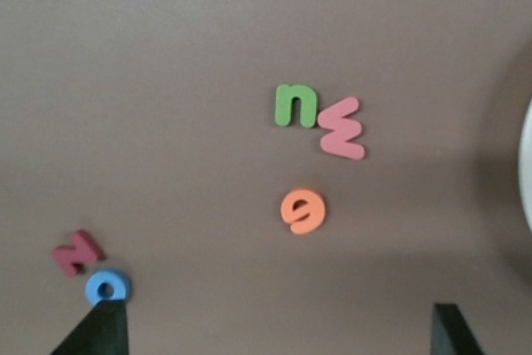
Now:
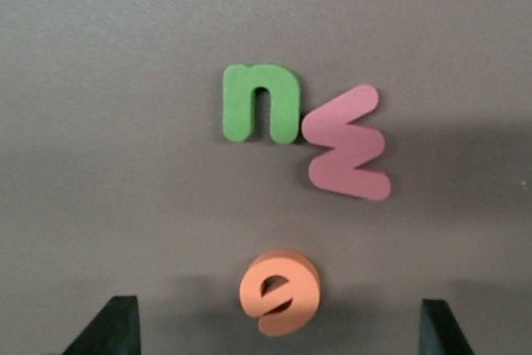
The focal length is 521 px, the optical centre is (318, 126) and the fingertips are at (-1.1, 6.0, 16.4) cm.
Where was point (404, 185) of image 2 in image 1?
[371, 152]
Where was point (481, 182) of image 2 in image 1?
[415, 151]
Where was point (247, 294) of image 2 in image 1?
[284, 209]
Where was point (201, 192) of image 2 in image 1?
[260, 153]
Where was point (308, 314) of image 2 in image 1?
[318, 221]
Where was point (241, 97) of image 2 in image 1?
[285, 102]
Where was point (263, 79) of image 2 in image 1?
[297, 93]
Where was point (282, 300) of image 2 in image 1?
[304, 213]
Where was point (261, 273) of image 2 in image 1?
[293, 198]
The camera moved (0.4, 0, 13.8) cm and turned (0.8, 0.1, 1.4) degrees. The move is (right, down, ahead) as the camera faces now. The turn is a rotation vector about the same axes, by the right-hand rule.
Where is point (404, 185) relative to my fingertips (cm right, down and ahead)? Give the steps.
Same point in image 1: (371, 152)
Lens distortion: small
With the camera's turn undone = (371, 152) rotated by (-0.8, -0.1, -1.4) degrees = (371, 158)
Parallax in x = 371 - 404 = -33 px
Pixels from centre = 371 - 318 = 53 px
Depth = (focal length · move right - pixels from centre · move ahead) / parallax = (521 · 0.4 - 53 · 13.8) / (-33) = (208.4 - 731.4) / (-33) = -523 / (-33) = 15.8 cm
Right of the camera = (x - centre x) · depth / focal length = (404 - 318) · 15.8 / 521 = 2.6 cm
Down from the camera = (y - centre y) · depth / focal length = (185 - 126) · 15.8 / 521 = 1.8 cm
From the fingertips = (right, down, depth) - fingertips = (2.6, 1.8, 15.8) - (-1.1, 6.0, 16.4) = (3.7, -4.2, -0.6) cm
Between the fingers? no
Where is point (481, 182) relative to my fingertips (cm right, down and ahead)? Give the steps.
Same point in image 1: (415, 151)
Lens distortion: small
With the camera's turn undone = (415, 151) rotated by (-0.8, -0.1, -1.4) degrees = (415, 156)
Parallax in x = 415 - 481 = -66 px
Pixels from centre = 415 - 318 = 97 px
Depth = (focal length · move right - pixels from centre · move ahead) / parallax = (521 · 0.4 - 97 · 13.8) / (-66) = (208.4 - 1338.6) / (-66) = -1130.2 / (-66) = 17.1 cm
Right of the camera = (x - centre x) · depth / focal length = (481 - 318) · 17.1 / 521 = 5.3 cm
Down from the camera = (y - centre y) · depth / focal length = (182 - 126) · 17.1 / 521 = 1.8 cm
From the fingertips = (right, down, depth) - fingertips = (5.3, 1.8, 17.1) - (-1.1, 6.0, 16.4) = (6.4, -4.2, 0.7) cm
Between the fingers? no
